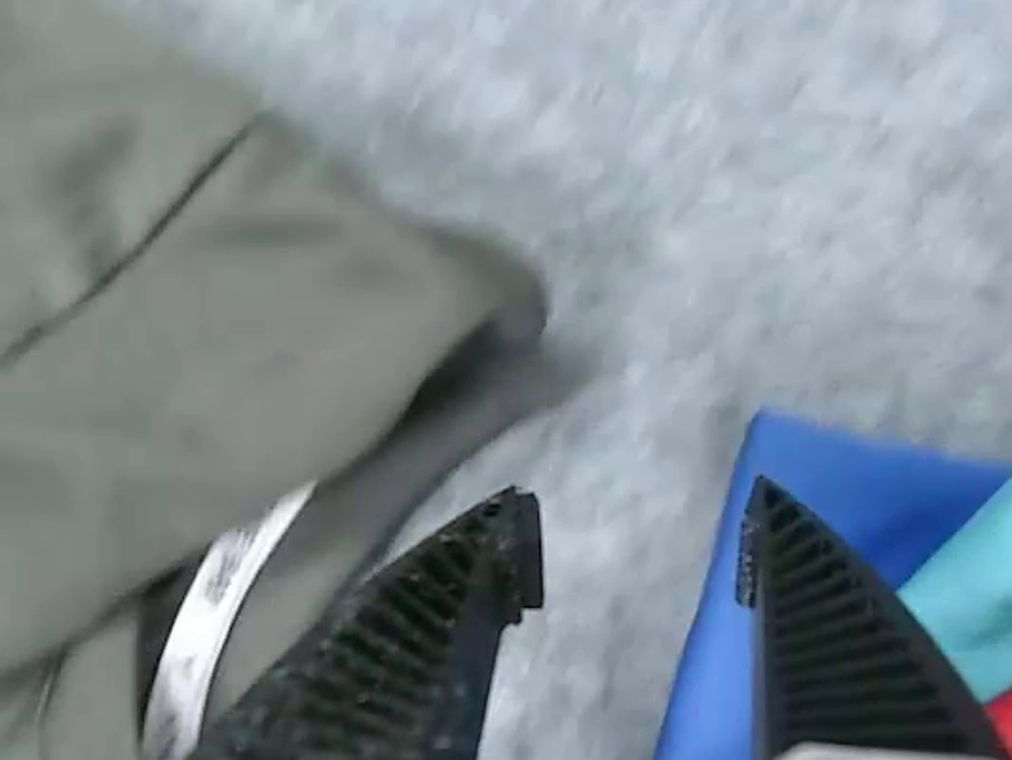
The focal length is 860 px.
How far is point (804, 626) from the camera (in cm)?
10.2
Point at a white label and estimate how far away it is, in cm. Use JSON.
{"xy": [219, 610], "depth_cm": 17.1}
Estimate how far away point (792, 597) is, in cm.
10.7
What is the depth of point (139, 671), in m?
0.17
